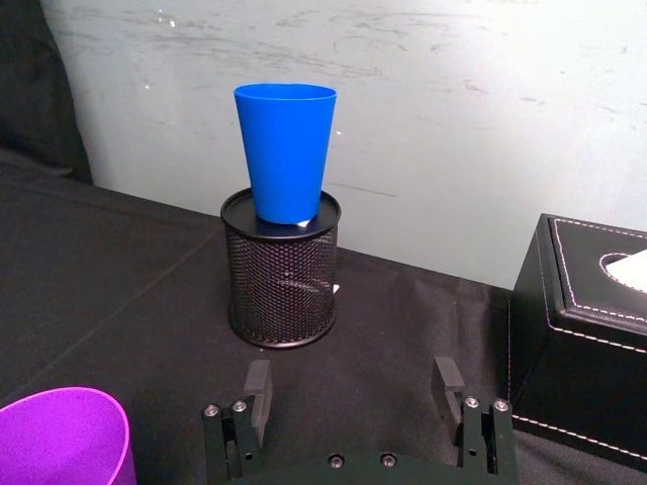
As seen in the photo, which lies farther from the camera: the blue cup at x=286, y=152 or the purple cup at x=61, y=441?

the blue cup

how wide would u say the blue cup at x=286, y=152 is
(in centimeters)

5.1 cm

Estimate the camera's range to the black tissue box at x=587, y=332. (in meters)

0.200 m

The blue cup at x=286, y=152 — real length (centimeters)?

9.7 cm

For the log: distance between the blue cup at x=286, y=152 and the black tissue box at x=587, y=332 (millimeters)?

187 mm

